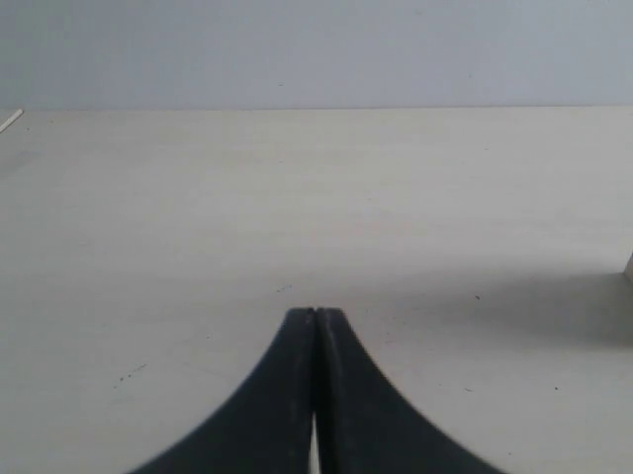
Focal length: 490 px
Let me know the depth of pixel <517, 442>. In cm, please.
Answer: 27.9 centimetres
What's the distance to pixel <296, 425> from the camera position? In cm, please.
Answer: 7.0 centimetres
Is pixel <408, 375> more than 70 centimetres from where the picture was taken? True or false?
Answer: false
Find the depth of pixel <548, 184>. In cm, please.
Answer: 50.3 centimetres
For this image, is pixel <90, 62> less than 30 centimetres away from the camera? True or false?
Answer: false
